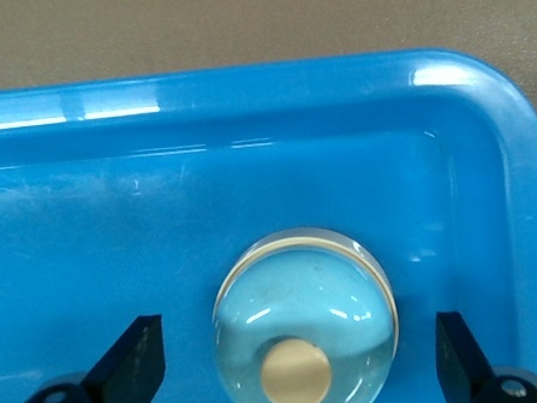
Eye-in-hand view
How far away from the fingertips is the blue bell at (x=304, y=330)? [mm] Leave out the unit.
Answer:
32
